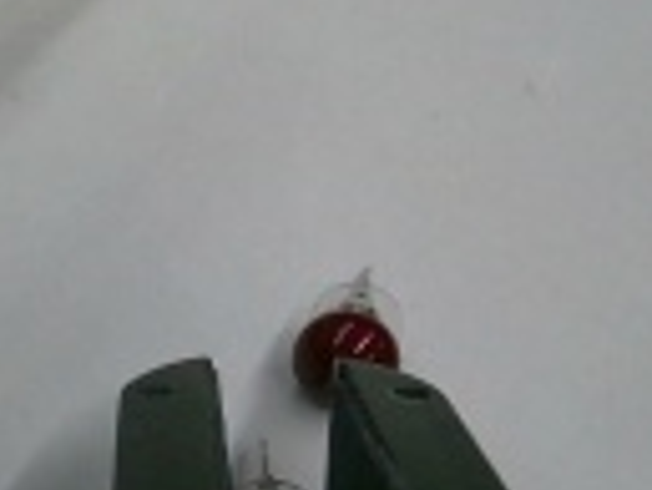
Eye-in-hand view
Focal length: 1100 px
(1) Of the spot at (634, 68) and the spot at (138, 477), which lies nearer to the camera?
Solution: the spot at (138, 477)
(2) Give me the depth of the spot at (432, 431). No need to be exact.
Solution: 3 in
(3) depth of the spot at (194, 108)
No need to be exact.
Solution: 6 in
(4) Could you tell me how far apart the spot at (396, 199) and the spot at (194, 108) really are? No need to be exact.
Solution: 1 in
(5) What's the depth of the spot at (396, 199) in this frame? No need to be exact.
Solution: 6 in
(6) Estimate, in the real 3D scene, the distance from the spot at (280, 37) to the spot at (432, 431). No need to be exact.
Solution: 3 in
